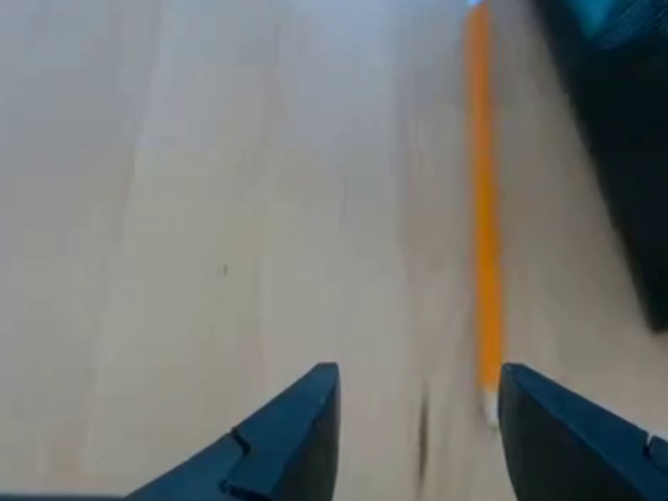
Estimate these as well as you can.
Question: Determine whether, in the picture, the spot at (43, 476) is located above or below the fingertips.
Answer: Below.

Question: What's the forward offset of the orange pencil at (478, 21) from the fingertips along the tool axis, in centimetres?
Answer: 17.2 cm.

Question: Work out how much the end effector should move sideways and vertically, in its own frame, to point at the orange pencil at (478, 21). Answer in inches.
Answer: 1.7 in to the right, then 3.4 in up.

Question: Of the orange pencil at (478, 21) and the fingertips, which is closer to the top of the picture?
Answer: The orange pencil at (478, 21).

